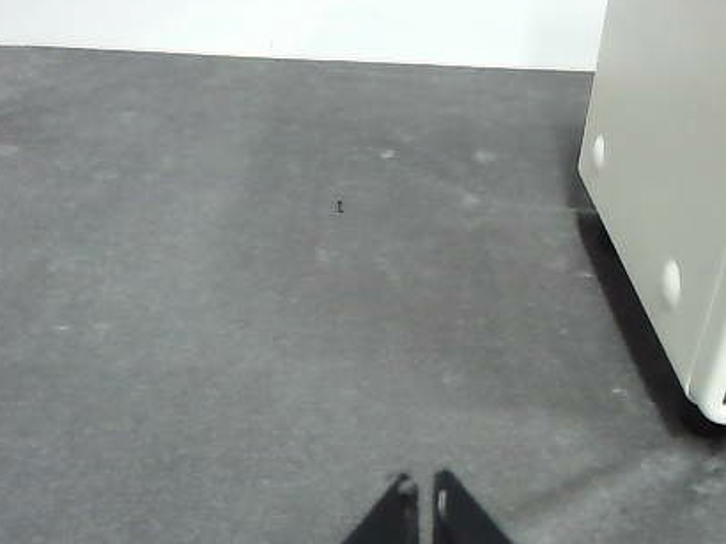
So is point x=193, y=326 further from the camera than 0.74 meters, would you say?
No.
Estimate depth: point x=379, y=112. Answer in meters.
0.588 meters from the camera.
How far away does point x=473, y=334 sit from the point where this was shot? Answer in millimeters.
I'd say 355 millimeters.
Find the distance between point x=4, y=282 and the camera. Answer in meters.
0.387 meters.
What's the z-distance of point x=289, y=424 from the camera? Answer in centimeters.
It's 30.4 centimeters away.
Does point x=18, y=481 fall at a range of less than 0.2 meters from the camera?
No.
